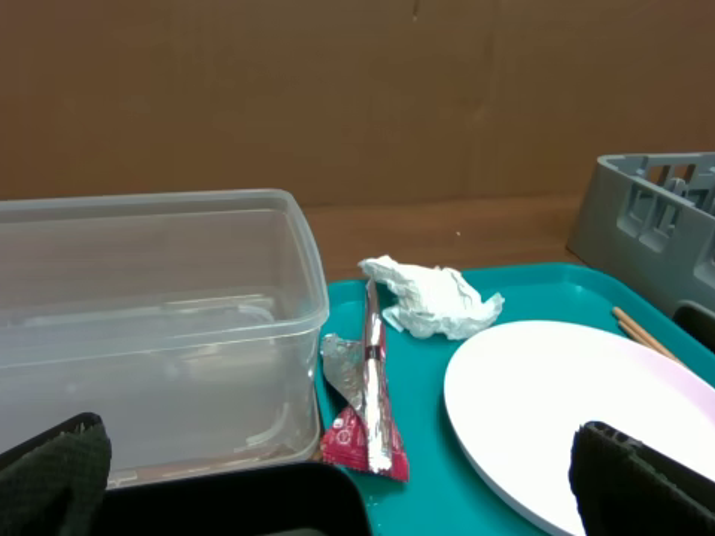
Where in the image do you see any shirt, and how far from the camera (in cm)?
I don't see any shirt in this image.
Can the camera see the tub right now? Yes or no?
yes
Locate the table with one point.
<505, 230>
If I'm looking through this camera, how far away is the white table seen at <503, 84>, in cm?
I can't see the white table here.
